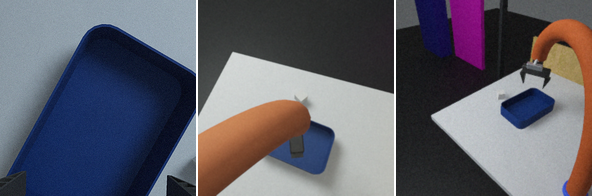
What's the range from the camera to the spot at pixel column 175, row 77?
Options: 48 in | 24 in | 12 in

12 in

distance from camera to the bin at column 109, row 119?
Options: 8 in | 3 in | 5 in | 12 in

12 in

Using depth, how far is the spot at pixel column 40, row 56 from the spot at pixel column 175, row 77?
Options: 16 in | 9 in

9 in

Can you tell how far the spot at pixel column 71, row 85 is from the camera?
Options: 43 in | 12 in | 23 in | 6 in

12 in

